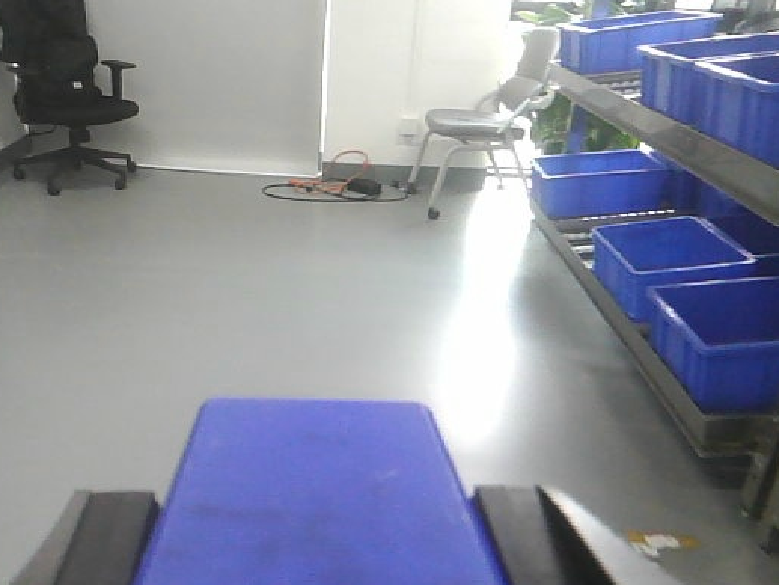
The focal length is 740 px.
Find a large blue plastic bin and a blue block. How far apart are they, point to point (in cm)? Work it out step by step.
Large blue plastic bin: at (635, 246), depth: about 233.1 cm
Blue block: at (320, 582), depth: about 8.2 cm
Offset across the image: about 104.2 cm
Depth offset = 233.1 - 8.2 = 224.9 cm
Total distance = sqrt(offset across the image^2 + depth offset^2) = sqrt(104.2^2 + 224.9^2) = 247.9 cm
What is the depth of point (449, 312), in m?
2.593
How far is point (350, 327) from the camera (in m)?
2.465
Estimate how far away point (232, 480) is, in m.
0.101
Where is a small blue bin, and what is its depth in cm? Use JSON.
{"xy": [591, 183], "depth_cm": 287.4}
